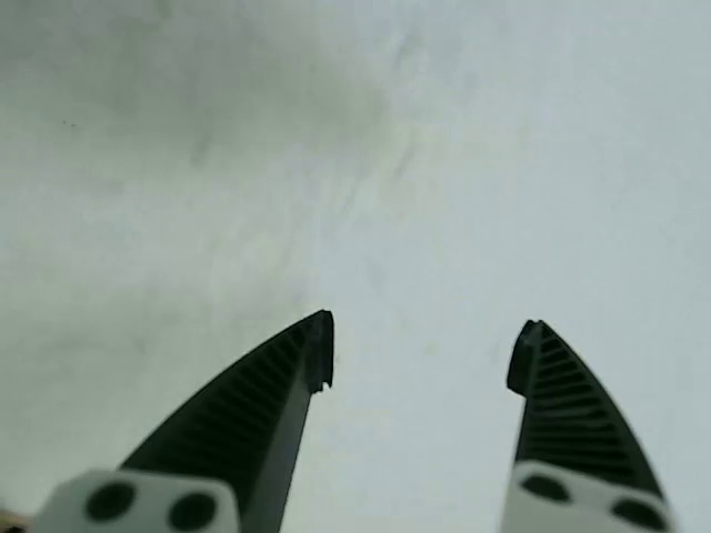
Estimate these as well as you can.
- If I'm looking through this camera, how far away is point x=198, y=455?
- Its depth is about 8.4 centimetres.
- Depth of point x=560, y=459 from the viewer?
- About 8.3 centimetres from the camera.
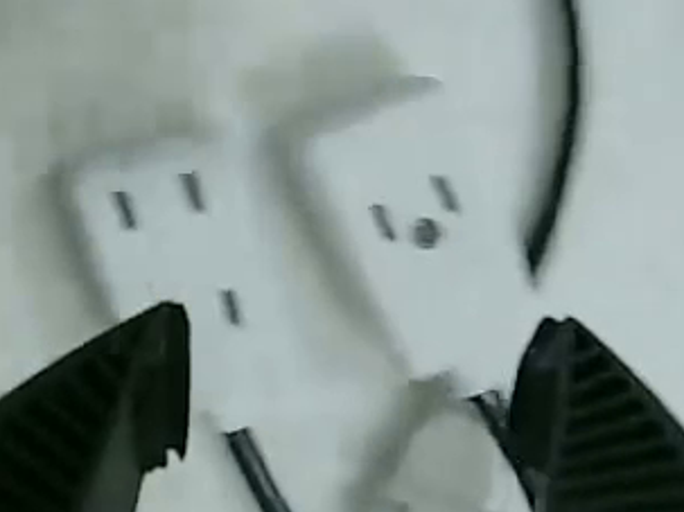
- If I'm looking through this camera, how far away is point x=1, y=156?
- Its depth is about 18.9 centimetres.
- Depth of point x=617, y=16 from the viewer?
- About 20.6 centimetres from the camera.
